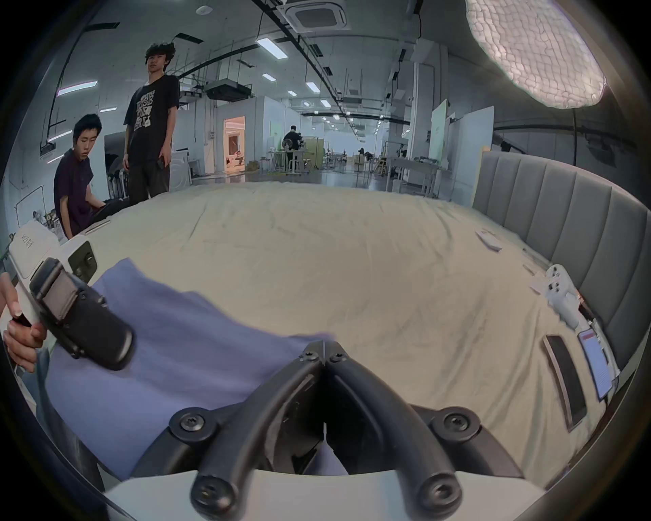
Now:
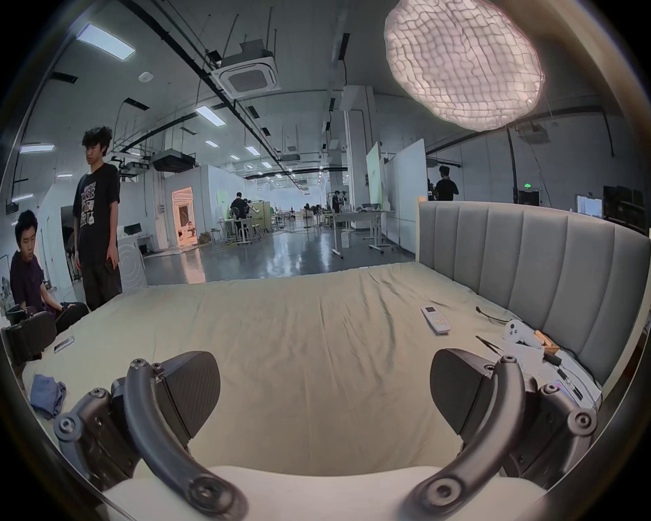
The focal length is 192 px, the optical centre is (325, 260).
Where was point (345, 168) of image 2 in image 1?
[407, 122]
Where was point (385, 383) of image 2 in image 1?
[445, 260]
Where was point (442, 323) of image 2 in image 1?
[495, 242]
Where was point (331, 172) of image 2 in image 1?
[392, 123]
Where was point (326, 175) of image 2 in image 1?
[385, 125]
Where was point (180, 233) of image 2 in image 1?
[228, 161]
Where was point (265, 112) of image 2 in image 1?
[330, 51]
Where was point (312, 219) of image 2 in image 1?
[364, 165]
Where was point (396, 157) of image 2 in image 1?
[463, 118]
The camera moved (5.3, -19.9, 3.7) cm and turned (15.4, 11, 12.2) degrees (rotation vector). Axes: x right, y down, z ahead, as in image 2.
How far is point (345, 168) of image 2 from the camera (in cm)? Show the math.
Same point in image 1: (407, 122)
Lens distortion: too large to triangulate
Depth by eye ≈ 670.8 cm
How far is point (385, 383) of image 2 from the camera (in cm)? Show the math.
Same point in image 1: (445, 260)
Lens distortion: too large to triangulate
Depth by eye ≈ 32.8 cm
